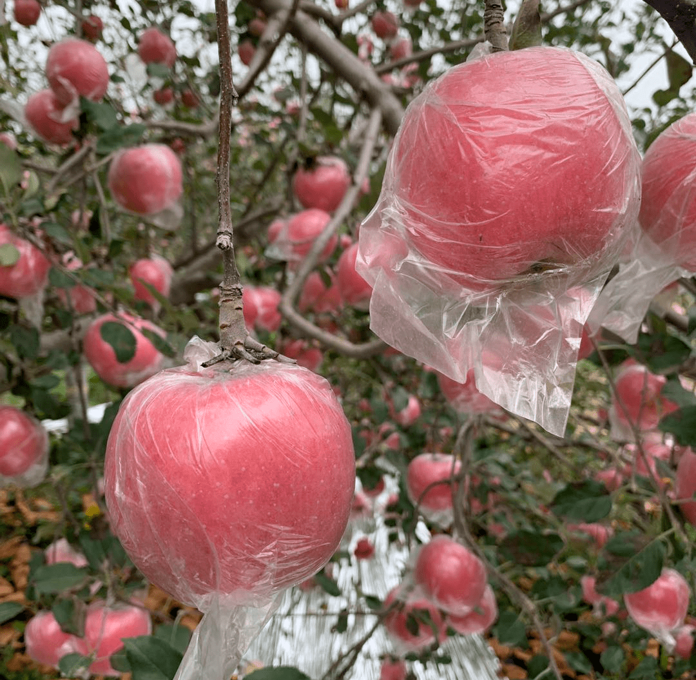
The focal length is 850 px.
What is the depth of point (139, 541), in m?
0.578
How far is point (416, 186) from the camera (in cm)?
58.4
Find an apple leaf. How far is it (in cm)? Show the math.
Position in the image: (119, 340)
Edges: (106, 321), (131, 358)
Apparent size = √((131 − 106)² + (358 − 321)²) = 45 px
Actual size ≈ 5.2 cm
Depth = focal length × actual size ÷ apparent size = 850 × 5.2 ÷ 45 = 98.2 cm
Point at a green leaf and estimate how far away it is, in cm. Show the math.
Position in the image: (582, 501)
Edges: (551, 503), (610, 499)
Apparent size = √((610 − 551)² + (503 − 499)²) = 59 px
Actual size ≈ 6.3 cm
Depth = focal length × actual size ÷ apparent size = 850 × 6.3 ÷ 59 = 90.8 cm
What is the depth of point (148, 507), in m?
0.565
